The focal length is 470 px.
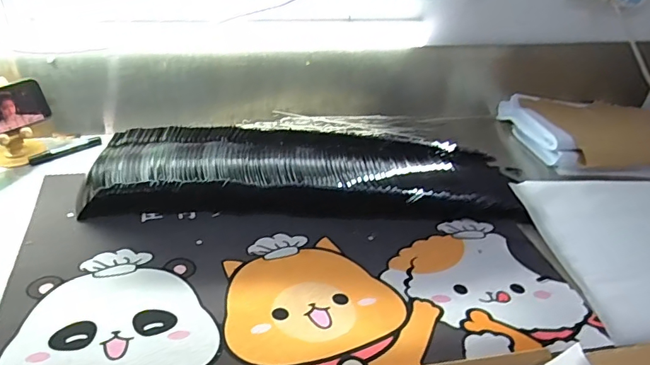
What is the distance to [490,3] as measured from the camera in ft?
3.484

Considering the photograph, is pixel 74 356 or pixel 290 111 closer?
pixel 74 356

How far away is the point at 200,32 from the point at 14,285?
0.615m

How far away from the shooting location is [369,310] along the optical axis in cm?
64.4

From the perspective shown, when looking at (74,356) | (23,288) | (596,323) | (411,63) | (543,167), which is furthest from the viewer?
(411,63)

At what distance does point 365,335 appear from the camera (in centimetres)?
60.8

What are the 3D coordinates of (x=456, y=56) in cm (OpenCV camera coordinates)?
(33.8, -32.7, 127.8)

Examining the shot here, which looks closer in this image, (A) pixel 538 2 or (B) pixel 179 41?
(B) pixel 179 41

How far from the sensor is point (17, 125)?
803 mm

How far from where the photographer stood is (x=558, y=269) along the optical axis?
2.509 feet

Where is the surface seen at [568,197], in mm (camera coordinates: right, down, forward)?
(437, 30, 892)

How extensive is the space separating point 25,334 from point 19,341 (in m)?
0.010

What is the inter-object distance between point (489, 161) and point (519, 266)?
0.289m

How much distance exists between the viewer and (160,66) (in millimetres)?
896

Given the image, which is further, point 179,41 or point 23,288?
point 179,41

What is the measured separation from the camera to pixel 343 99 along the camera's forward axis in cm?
110.8

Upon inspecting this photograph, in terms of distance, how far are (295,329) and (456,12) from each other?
30.85 inches

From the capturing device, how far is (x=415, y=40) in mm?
1011

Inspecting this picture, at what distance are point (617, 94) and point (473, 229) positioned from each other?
725mm

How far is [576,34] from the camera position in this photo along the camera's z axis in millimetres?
1152

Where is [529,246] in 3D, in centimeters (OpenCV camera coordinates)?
(33.6, 10.8, 80.9)

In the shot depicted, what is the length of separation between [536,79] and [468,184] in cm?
68.4

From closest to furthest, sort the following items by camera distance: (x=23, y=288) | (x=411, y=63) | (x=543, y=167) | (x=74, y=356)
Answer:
(x=74, y=356), (x=23, y=288), (x=543, y=167), (x=411, y=63)
